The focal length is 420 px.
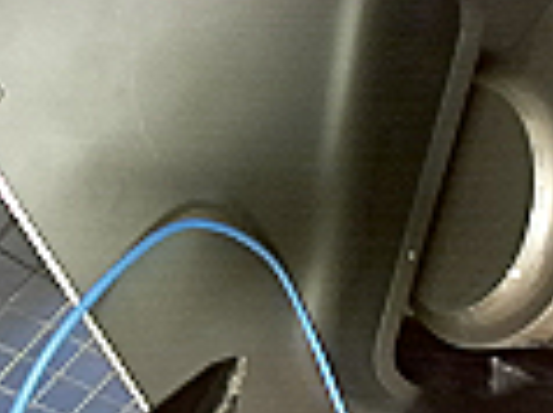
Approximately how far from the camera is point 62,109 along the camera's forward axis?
173 mm

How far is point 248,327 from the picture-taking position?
0.684 ft

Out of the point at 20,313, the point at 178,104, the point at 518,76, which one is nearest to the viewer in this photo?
the point at 518,76

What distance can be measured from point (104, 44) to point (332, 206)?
12.1cm

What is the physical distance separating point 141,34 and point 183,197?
6.9 cm

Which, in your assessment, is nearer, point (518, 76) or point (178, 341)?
point (518, 76)

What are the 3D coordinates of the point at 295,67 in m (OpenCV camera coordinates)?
(0.009, -0.063, 0.191)

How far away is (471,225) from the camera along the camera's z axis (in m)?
0.16

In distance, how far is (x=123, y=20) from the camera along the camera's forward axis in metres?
0.17

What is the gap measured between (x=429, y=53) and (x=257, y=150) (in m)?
0.08

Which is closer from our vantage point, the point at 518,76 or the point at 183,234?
the point at 518,76

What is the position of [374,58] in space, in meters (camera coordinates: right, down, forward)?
(0.044, -0.067, 0.188)

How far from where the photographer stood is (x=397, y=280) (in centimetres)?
18.7

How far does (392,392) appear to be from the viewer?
206 mm

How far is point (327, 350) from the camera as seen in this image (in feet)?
0.71

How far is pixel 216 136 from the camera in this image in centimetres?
18.8

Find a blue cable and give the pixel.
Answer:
(262, 252)

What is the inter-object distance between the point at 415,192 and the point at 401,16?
3.02 inches
